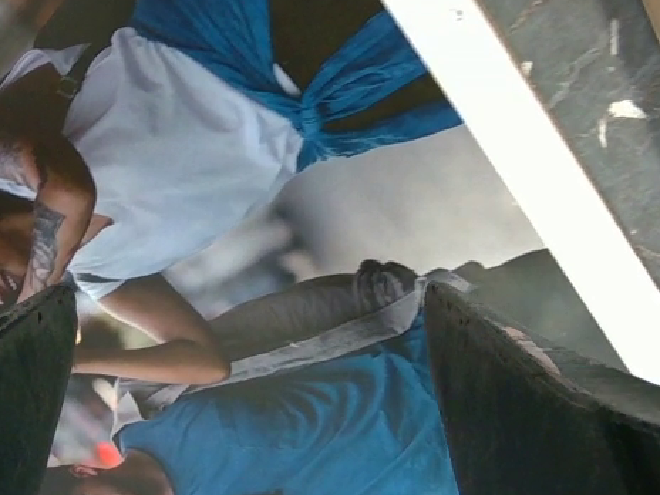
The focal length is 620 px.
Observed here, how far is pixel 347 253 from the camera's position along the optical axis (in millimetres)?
171

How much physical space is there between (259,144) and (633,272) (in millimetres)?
99

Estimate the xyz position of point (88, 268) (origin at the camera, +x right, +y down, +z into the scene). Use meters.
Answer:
(-0.075, 0.006, 0.183)

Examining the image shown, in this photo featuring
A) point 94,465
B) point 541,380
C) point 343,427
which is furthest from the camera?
point 94,465

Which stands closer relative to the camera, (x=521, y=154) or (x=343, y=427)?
(x=521, y=154)

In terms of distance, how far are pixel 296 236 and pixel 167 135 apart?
45 millimetres

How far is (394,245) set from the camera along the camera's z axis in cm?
16.8

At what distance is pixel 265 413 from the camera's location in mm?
198

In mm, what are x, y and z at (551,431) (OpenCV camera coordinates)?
(30, 25, 90)

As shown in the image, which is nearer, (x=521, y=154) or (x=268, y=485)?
(x=521, y=154)

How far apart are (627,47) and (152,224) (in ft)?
0.418

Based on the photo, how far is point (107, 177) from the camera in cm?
16.9

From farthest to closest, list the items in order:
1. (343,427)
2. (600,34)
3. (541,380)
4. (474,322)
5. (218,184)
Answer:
(343,427)
(218,184)
(600,34)
(474,322)
(541,380)

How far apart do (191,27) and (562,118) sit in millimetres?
93

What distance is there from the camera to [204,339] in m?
0.189

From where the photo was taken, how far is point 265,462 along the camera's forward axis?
8.14 inches

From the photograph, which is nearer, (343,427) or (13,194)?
(13,194)

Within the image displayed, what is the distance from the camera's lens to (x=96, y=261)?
181 millimetres

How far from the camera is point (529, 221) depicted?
0.161 meters

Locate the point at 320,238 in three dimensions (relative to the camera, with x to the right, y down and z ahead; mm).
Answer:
(-3, -3, 170)

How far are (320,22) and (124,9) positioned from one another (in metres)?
0.050

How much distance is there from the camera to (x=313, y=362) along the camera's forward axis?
0.614 ft

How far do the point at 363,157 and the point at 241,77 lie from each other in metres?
0.037
